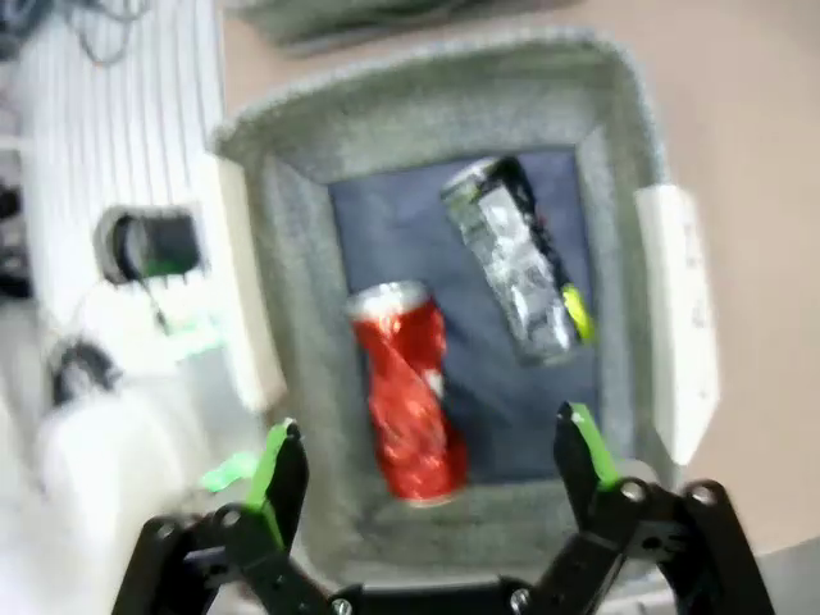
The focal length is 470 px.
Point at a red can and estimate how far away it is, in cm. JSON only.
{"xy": [408, 399], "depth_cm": 27.2}
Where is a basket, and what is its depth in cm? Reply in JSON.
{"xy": [449, 77], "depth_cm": 22.1}
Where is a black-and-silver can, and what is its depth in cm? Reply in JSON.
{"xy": [513, 256], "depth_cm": 25.0}
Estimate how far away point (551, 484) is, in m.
0.302
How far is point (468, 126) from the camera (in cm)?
26.2
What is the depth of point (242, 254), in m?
0.244
